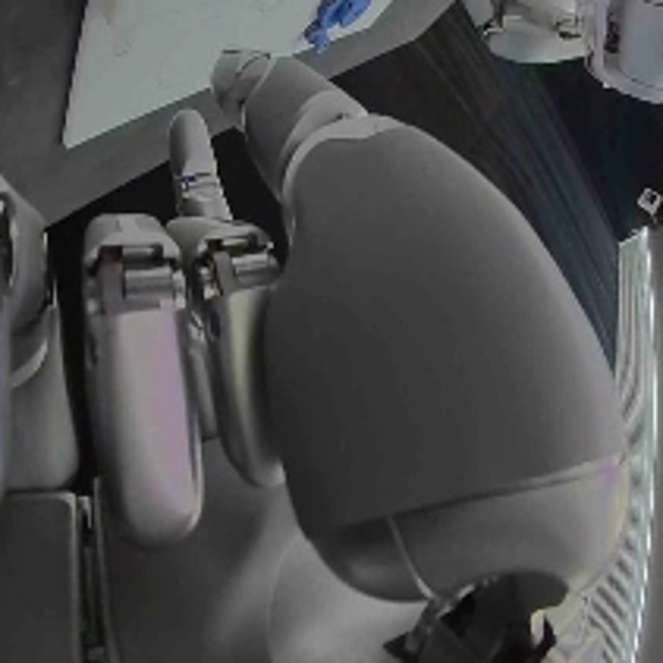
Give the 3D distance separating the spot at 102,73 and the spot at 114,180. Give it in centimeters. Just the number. 15.6
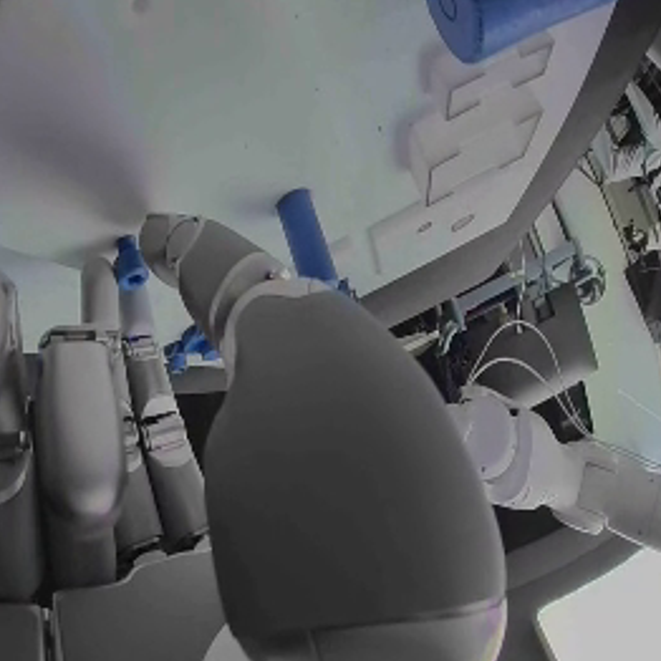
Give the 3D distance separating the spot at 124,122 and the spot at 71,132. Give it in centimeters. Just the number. 1.4
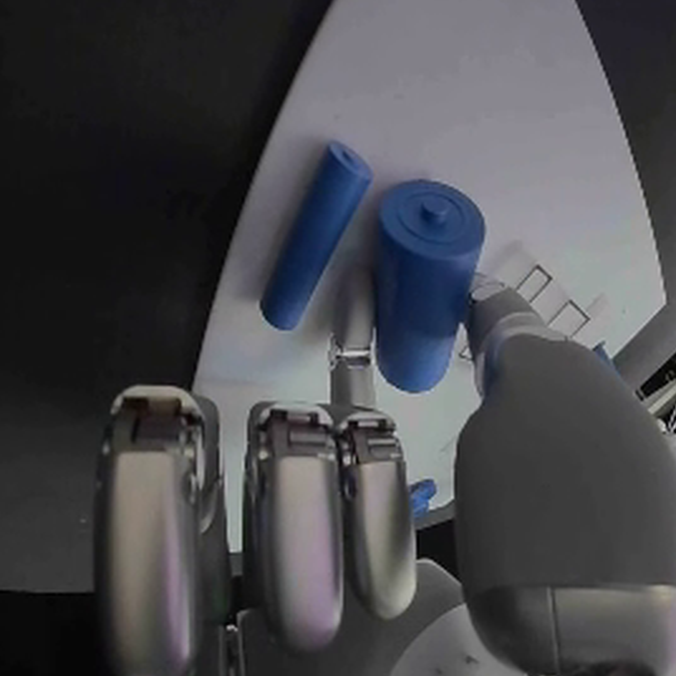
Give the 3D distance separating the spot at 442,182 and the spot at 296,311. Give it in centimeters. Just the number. 6.1
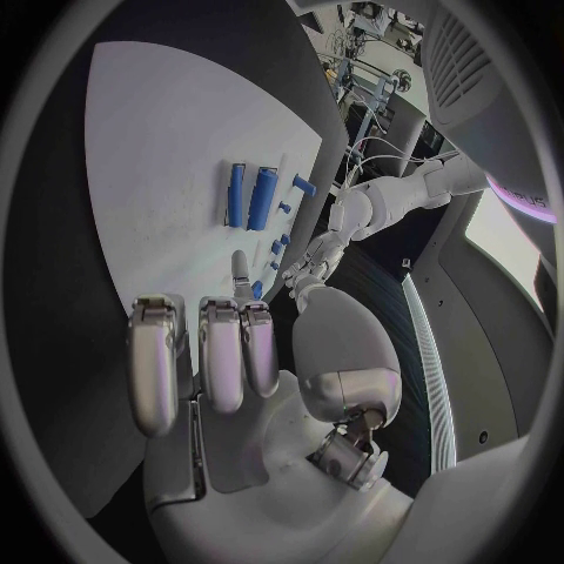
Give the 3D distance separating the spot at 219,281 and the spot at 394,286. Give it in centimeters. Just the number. 311.0
